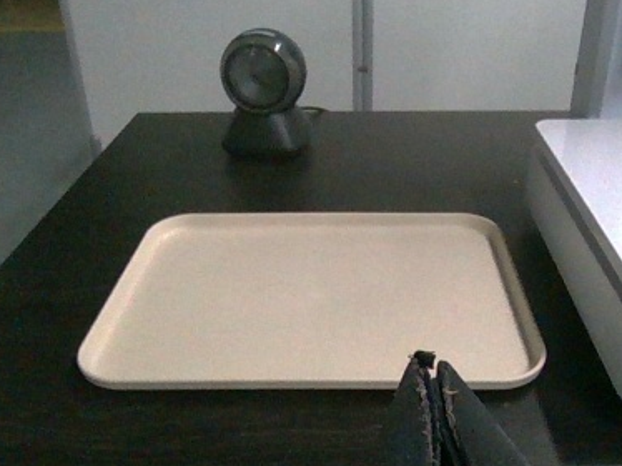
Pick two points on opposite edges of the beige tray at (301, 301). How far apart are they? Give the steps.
True size: about 30.1 cm
Edge pixels: (108, 301), (524, 301)
Size in the image = 524 - 108 = 416 px
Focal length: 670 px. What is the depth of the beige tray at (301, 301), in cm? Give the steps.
Distance from the camera = focal length * true size / size in the image = 670 * 30.1 / 416 = 48.5 cm
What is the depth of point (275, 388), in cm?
41.4
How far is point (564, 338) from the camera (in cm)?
45.5
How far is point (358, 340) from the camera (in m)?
0.457
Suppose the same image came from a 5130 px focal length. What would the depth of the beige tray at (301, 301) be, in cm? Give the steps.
Distance from the camera = focal length * true size / size in the image = 5130 * 30.1 / 416 = 371.2 cm
